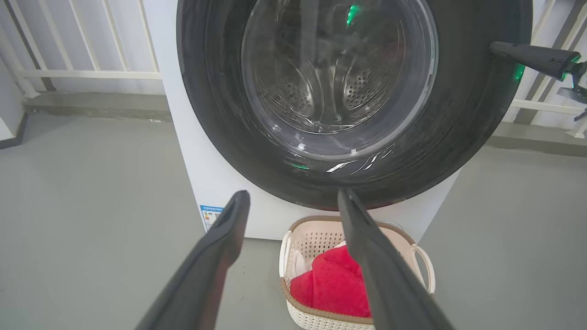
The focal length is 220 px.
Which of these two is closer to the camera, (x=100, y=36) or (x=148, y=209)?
(x=148, y=209)

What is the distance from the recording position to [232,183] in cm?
51.6

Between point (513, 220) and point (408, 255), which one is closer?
point (408, 255)

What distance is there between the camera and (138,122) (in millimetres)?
1083

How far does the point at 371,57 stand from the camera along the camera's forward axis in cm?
38.8

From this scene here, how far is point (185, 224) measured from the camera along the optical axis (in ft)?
2.121

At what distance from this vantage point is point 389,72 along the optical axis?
39.9cm

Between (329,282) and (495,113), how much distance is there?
1.392 ft

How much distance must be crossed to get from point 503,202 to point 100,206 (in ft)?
4.900

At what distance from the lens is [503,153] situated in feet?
4.081

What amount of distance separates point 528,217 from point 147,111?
1.757 m

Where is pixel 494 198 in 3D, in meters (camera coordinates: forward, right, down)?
(0.921, 0.850, 0.096)

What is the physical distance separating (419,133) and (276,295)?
46.8 cm

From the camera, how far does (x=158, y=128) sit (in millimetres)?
1049

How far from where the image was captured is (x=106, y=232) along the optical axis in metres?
0.596

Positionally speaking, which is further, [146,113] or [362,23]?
[146,113]

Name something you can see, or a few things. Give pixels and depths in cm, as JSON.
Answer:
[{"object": "clothes", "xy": [330, 284], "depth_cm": 46.6}, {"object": "white railing", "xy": [82, 73], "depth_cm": 112.9}, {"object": "basket", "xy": [317, 239], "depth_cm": 57.1}, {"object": "steel drum", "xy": [362, 91], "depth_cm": 42.7}, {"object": "door", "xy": [459, 114], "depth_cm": 37.3}]

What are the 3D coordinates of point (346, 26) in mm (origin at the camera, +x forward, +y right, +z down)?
(358, 86, -244)
